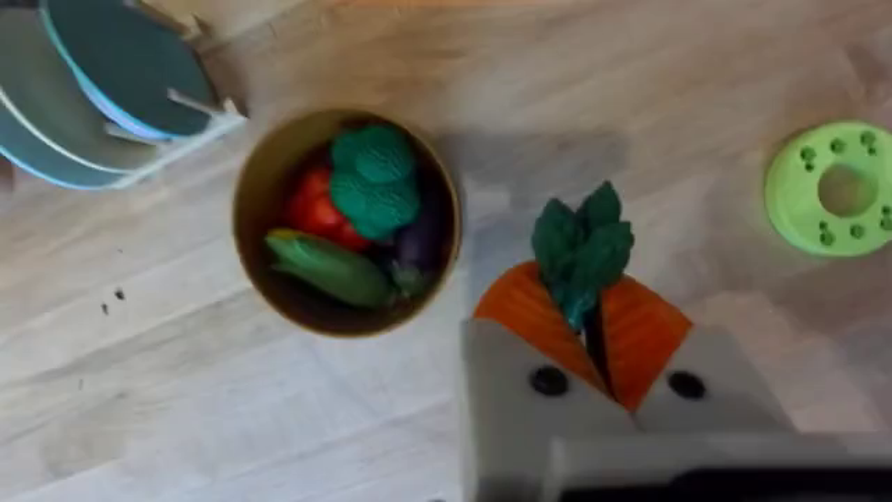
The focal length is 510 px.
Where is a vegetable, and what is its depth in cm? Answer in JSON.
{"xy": [339, 271], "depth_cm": 32.8}
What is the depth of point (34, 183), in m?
0.430
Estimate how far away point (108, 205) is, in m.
0.424
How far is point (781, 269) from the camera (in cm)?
36.6
